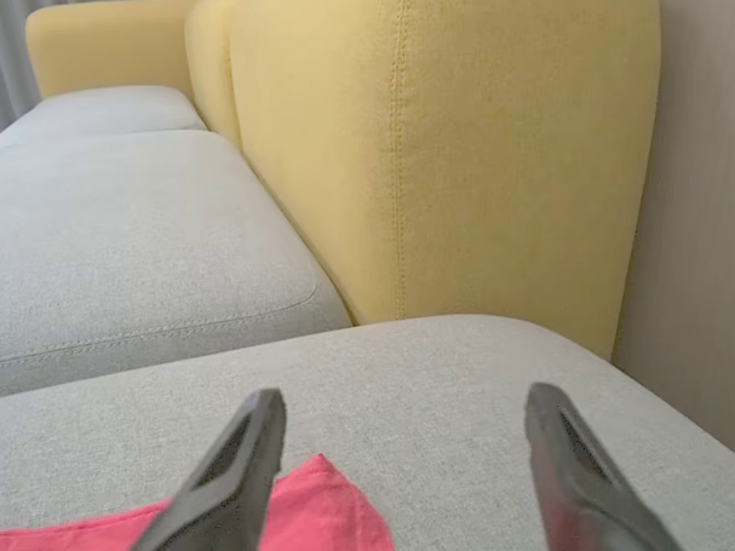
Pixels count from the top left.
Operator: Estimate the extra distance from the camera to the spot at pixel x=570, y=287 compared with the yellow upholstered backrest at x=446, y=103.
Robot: 104 millimetres
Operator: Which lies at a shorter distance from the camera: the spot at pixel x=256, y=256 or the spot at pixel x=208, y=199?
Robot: the spot at pixel x=256, y=256
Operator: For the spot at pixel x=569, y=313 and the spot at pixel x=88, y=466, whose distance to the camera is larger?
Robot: the spot at pixel x=569, y=313
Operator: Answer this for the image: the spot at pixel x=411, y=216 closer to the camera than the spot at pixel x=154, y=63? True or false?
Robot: true
